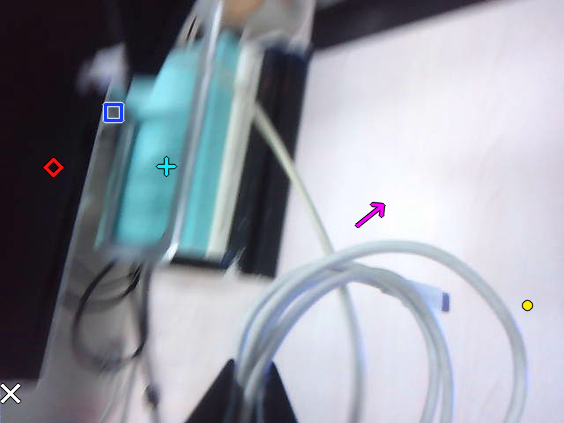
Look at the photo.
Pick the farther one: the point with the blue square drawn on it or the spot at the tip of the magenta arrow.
The point with the blue square drawn on it
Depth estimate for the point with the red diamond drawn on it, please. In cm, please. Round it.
36 cm
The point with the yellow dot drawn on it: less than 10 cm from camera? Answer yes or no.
No
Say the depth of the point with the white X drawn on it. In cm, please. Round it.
48 cm
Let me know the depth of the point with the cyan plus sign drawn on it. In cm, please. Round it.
46 cm
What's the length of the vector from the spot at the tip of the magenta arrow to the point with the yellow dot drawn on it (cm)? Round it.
15 cm
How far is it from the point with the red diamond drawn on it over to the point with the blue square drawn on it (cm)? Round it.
16 cm
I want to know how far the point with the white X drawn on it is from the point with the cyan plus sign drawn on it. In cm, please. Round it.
34 cm
